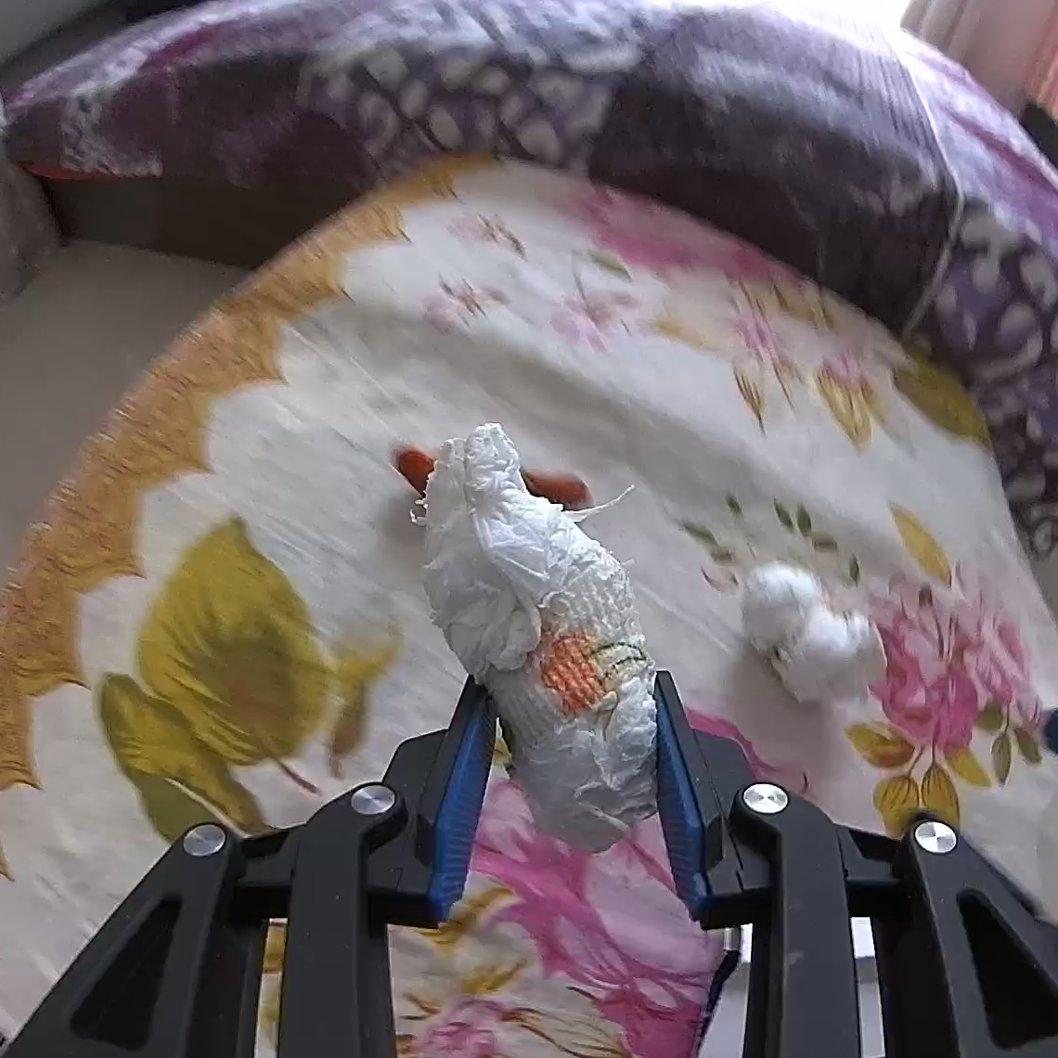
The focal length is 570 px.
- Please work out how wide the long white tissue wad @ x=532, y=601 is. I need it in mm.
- 36 mm
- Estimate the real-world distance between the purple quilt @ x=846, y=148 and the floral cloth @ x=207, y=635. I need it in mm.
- 476 mm
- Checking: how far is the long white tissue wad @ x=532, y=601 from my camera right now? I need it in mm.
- 103 mm
